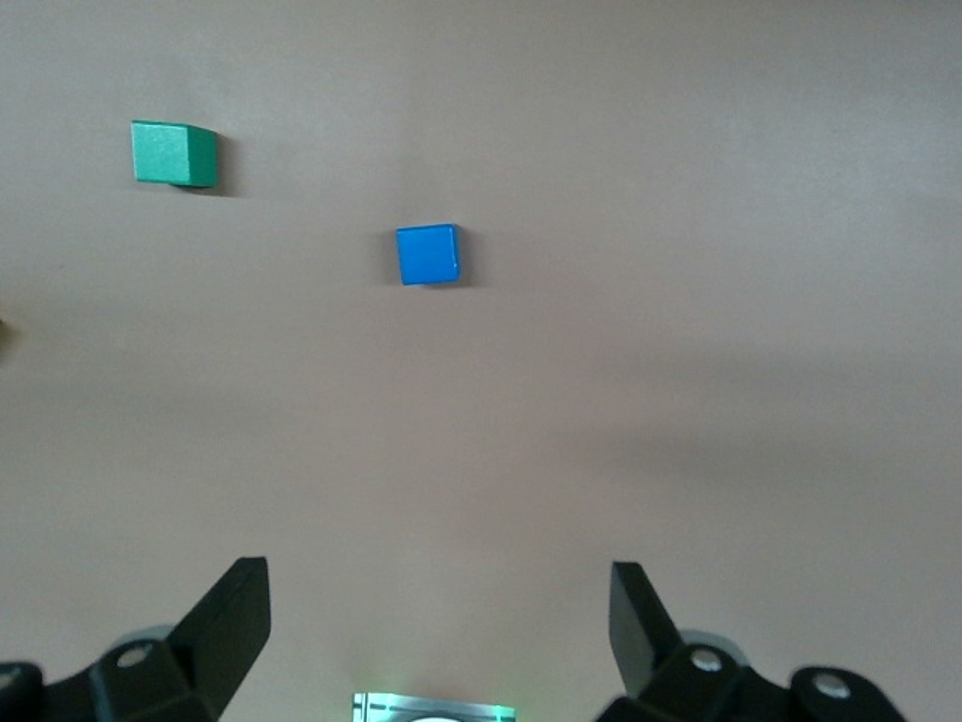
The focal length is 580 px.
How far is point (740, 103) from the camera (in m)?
0.514
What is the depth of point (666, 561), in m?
0.632
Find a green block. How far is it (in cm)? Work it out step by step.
Location: (173, 155)
Edge pixels: (174, 124), (174, 185)
Apparent size = 185 - 124 = 61 px
Physical size ≈ 5.0 cm
Depth = focal length · physical size / apparent size = 580 · 5.0 / 61 = 47.5 cm
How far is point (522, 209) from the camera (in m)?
0.543
